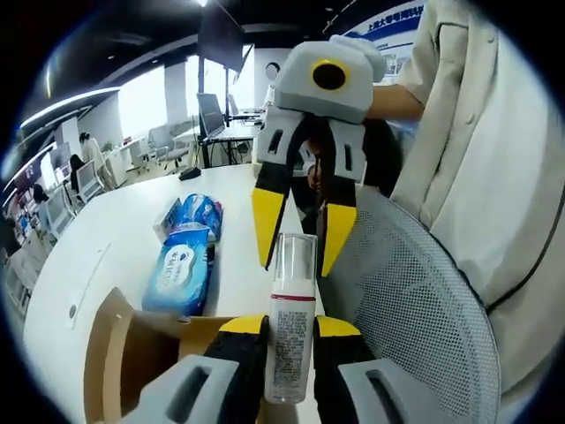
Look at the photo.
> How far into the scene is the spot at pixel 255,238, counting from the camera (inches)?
15.3 in
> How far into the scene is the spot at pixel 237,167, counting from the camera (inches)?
28.2 in
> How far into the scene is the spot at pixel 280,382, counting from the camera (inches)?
3.4 in
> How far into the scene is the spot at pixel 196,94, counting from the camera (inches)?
24.5 in
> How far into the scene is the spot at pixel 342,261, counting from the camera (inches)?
12.2 in
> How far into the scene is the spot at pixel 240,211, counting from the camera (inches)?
18.4 in
